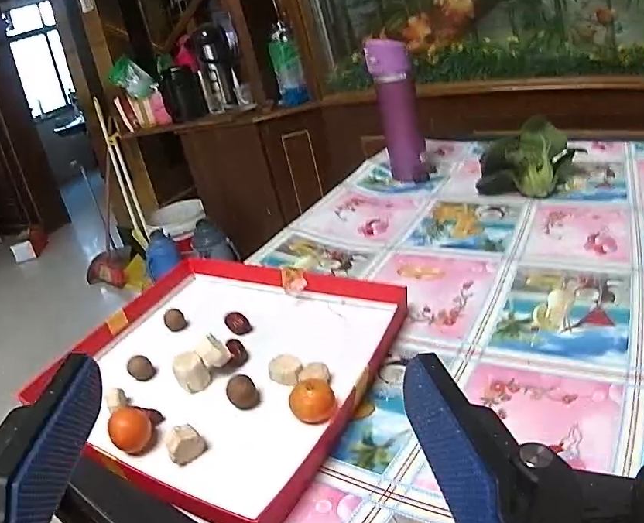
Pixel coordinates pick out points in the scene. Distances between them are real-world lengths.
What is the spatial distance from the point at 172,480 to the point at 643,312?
1.291ft

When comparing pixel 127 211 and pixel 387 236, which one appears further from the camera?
pixel 127 211

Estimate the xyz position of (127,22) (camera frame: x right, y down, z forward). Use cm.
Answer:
(-89.5, -113.2, 191.7)

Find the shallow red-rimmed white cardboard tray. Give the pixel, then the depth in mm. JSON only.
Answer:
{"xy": [255, 466], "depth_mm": 292}

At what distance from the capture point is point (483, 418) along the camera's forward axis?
3.67 inches

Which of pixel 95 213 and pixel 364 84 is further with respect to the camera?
pixel 95 213

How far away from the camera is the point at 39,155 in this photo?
3160 millimetres

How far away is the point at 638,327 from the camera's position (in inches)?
13.04

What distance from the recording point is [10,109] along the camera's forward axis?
2.888m

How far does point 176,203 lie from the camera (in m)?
2.144

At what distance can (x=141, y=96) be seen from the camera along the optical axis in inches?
73.09

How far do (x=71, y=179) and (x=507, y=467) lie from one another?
180.31 inches

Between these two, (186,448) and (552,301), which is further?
(552,301)

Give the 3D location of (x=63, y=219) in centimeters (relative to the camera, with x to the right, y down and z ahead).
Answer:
(-204.2, -32.0, 338.9)

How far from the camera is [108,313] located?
6.601 ft

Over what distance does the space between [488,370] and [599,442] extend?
108 mm

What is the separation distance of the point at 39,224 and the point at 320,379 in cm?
356.0

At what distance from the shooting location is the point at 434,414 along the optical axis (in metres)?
0.102
